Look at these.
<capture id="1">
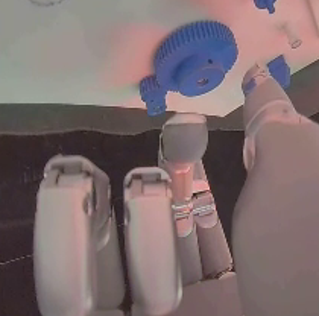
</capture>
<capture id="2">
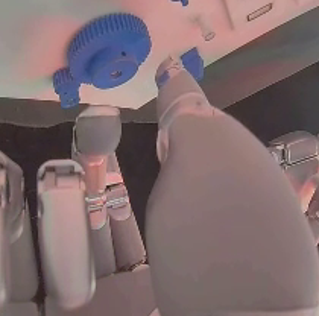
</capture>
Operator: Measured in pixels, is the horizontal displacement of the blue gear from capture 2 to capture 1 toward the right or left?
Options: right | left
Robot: right
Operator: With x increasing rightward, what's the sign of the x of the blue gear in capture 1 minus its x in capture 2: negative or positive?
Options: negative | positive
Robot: positive
